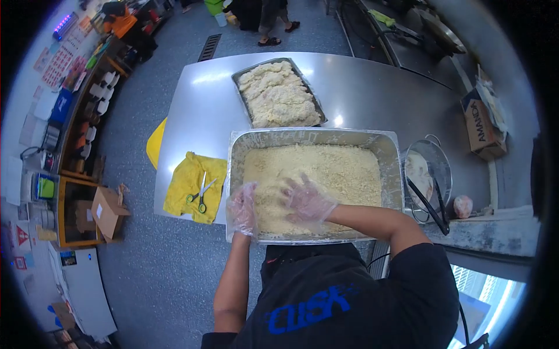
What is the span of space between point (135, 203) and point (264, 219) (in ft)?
5.975

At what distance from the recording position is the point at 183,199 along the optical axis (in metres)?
0.649

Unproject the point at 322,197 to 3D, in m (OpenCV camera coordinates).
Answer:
(0.140, 0.055, 0.471)

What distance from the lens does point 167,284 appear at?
1.388m

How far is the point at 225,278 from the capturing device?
0.372 meters

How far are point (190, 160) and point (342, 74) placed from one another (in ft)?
4.456

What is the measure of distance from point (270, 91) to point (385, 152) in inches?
17.52

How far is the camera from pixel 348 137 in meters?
0.521

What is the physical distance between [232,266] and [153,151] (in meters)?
1.034

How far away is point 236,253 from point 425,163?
758 mm

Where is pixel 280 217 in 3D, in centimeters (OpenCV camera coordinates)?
(2.9, 12.2, 54.4)

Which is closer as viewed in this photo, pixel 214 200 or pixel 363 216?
pixel 363 216

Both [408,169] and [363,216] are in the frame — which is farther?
[408,169]

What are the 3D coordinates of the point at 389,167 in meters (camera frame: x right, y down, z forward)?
(0.396, -0.034, 0.501)

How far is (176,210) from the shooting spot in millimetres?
647

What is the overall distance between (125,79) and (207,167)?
2.539 meters

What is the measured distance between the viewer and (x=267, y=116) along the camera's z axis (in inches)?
22.81

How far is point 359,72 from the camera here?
3.303ft

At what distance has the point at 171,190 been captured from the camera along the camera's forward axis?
26.17 inches

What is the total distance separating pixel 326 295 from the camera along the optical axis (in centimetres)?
21.5
